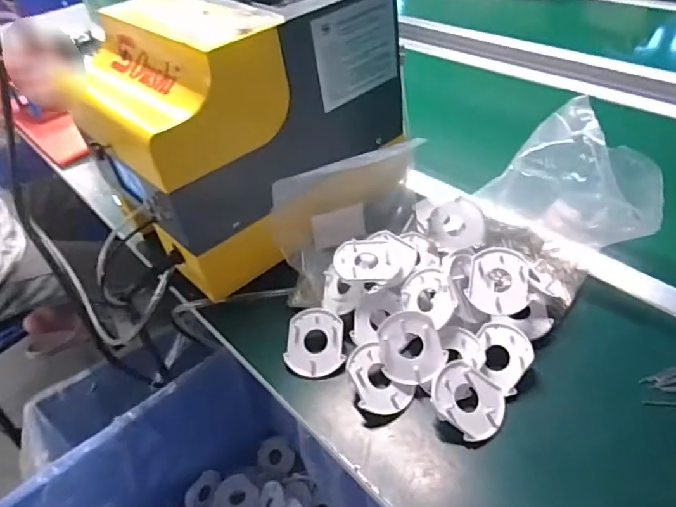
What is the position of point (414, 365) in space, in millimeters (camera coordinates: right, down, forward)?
(75, 108, 483)

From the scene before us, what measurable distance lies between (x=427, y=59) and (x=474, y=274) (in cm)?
94.5

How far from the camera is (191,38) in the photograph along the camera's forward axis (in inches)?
18.83

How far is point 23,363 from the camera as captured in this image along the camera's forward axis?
150.0 cm

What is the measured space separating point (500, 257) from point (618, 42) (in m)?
1.335

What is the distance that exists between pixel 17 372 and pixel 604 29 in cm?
199.8

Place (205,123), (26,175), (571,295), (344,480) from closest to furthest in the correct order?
(205,123) < (571,295) < (344,480) < (26,175)

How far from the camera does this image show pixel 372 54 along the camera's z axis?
0.584m

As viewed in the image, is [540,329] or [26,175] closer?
[540,329]

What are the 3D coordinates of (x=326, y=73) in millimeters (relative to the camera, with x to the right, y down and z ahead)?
(-12, -196, 552)

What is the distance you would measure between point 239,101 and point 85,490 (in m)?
0.531

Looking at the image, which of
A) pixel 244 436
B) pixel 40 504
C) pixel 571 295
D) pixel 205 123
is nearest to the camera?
pixel 205 123

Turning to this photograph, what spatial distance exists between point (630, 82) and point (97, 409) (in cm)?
141.4

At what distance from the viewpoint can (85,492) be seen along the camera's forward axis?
0.660 metres

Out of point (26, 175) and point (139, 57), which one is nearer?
point (139, 57)

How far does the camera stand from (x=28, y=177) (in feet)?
4.437

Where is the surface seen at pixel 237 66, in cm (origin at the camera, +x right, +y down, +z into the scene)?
(-9.2, -17.3, 47.1)

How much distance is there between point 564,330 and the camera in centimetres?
51.8

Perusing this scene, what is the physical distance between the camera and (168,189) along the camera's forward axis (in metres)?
0.492

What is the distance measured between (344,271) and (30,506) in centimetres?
50.0

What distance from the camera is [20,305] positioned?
3.538 ft

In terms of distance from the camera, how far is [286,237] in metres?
0.588

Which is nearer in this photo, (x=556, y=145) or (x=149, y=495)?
(x=556, y=145)
